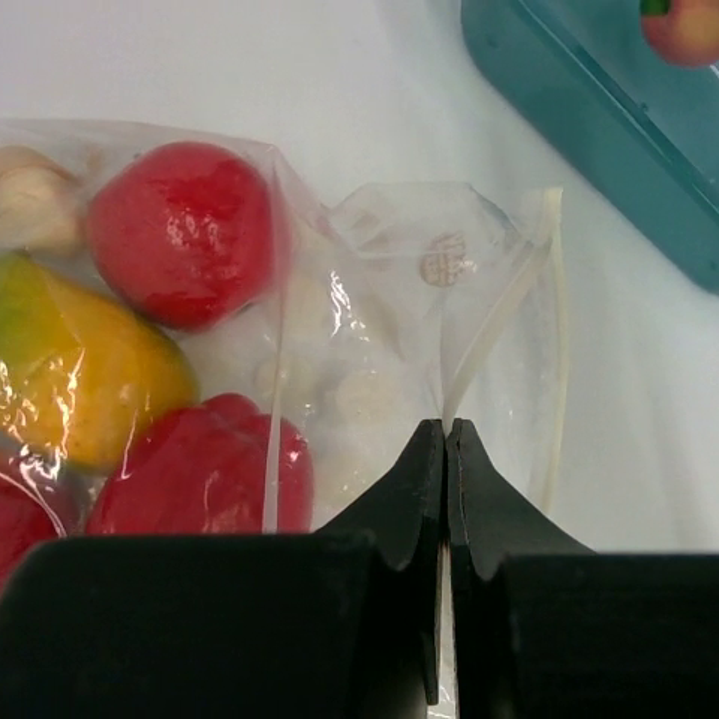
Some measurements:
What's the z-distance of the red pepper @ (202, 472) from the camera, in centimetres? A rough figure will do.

21 centimetres

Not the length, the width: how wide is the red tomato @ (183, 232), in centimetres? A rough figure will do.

7 centimetres

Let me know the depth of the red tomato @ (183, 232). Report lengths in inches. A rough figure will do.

9 inches

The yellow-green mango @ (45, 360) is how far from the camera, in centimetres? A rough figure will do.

19 centimetres

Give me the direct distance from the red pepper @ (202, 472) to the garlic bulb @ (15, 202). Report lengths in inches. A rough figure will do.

5 inches

